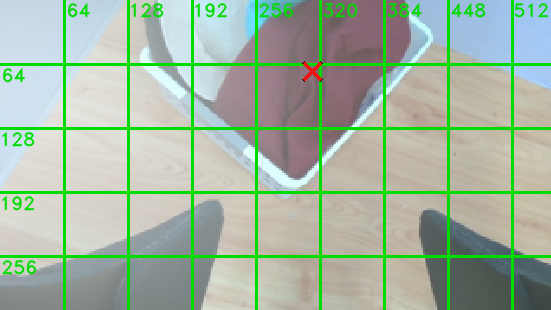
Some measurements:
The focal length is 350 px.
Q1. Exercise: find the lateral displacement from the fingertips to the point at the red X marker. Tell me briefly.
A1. Roughly 1 cm left.

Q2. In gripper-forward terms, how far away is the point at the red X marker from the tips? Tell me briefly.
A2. Approximately 20 cm.

